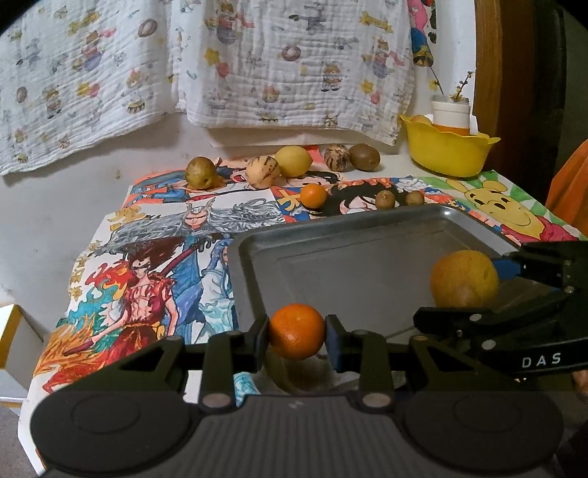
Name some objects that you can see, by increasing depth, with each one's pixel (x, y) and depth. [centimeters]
gray metal baking tray: [370, 270], 24.9 cm
white flower pot: [448, 114], 41.2 cm
yellow plastic basket: [450, 153], 42.6 cm

